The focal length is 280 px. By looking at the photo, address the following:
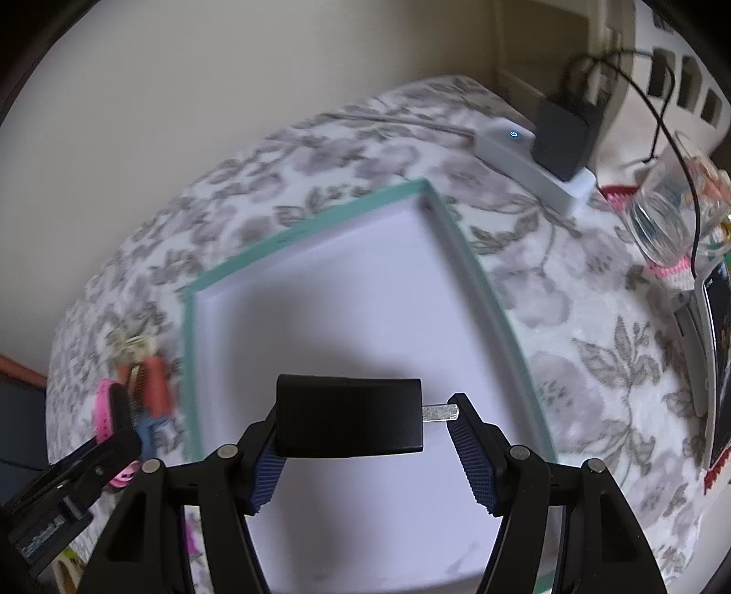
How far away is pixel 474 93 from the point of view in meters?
0.271

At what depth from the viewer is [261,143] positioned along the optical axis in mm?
333

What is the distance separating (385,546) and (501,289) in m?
0.191

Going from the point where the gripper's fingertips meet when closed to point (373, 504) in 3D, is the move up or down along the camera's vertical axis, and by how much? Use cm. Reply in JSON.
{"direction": "down", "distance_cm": 7.9}

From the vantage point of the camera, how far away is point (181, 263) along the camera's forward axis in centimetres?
28.4

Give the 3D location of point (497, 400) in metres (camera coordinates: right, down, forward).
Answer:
(0.078, 0.048, 0.156)

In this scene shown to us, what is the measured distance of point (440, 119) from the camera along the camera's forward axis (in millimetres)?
261

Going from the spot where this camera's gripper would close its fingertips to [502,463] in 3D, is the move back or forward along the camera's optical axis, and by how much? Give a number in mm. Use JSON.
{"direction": "back", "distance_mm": 60}

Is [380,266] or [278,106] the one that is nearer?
[380,266]

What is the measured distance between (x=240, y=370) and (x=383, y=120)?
318mm

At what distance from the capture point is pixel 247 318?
0.732ft

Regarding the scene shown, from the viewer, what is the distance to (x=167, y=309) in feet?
0.868

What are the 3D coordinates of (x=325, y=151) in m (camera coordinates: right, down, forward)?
(-0.053, -0.200, 0.282)

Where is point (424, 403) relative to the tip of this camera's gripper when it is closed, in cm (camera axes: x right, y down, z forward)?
(3.2, 1.4, 3.8)

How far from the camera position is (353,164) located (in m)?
0.261

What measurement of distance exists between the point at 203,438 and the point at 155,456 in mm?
110

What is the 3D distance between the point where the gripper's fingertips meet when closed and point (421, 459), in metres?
0.062

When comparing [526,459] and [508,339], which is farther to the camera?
[508,339]

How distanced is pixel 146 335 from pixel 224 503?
321mm

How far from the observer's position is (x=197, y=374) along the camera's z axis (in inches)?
7.90

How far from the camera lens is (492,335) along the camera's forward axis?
16.9 cm

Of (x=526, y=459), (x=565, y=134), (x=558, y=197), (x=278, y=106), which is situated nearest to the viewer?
(x=526, y=459)

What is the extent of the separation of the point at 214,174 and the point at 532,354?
1.517 feet

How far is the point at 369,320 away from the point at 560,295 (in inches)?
5.50

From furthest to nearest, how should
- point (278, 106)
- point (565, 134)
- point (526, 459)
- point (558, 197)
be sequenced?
point (278, 106)
point (558, 197)
point (565, 134)
point (526, 459)

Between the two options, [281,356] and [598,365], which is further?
[281,356]

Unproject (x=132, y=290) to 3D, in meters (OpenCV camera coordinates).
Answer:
(-0.353, -0.046, 0.305)
